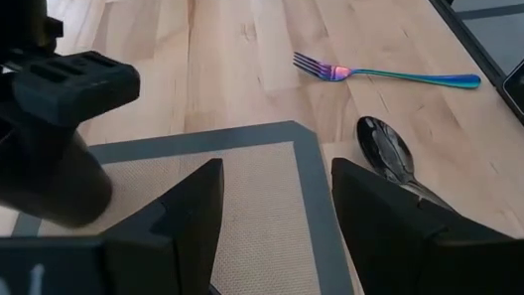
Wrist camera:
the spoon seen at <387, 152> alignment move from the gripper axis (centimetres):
right: 11.2 / down: 7.1
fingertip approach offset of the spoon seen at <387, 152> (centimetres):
16.4
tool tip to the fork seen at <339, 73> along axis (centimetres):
27.1
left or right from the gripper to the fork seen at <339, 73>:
right
